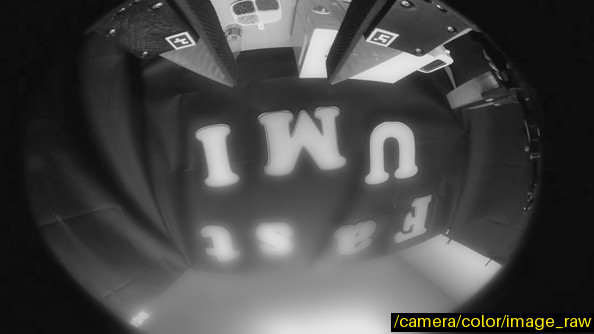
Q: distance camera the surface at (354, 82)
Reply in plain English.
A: The camera sees the surface at (354, 82) at a depth of 683 millimetres.
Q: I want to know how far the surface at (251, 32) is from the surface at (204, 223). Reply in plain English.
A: The estimated distance from the surface at (204, 223) to the surface at (251, 32) is 998 millimetres.
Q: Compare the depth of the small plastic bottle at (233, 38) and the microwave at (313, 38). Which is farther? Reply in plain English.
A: Of the small plastic bottle at (233, 38) and the microwave at (313, 38), the one farther from the camera is the small plastic bottle.
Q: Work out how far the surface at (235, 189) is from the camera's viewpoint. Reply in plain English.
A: The distance between the lens and the surface at (235, 189) is 728 millimetres.
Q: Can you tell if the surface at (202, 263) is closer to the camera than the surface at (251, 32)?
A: No
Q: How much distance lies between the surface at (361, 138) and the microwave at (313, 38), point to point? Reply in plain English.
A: The distance separating the surface at (361, 138) and the microwave at (313, 38) is roughly 527 millimetres.
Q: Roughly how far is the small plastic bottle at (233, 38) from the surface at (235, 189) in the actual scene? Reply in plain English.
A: Measured point to point, the small plastic bottle at (233, 38) and the surface at (235, 189) are 681 millimetres apart.
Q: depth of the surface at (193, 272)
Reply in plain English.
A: The picture puts the surface at (193, 272) at a depth of 789 millimetres.
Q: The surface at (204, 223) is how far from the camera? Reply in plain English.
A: The surface at (204, 223) has a depth from the camera of 739 millimetres.
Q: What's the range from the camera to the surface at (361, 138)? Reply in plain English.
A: The surface at (361, 138) appears at a camera distance of 721 millimetres.
